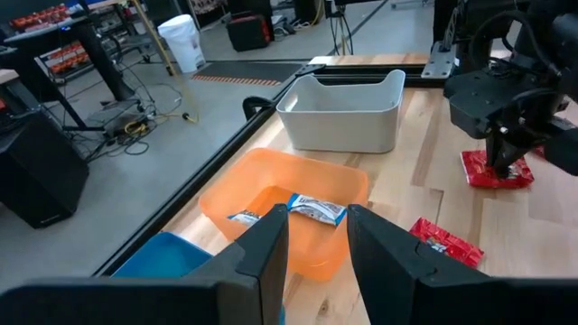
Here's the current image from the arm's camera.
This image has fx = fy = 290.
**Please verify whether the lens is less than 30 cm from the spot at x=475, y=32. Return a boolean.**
False

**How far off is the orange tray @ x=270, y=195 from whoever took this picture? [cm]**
44.2

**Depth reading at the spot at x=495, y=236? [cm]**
31.0

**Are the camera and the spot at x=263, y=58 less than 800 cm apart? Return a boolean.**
True

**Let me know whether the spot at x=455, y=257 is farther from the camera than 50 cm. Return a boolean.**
False

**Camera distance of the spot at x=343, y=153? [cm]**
48.1

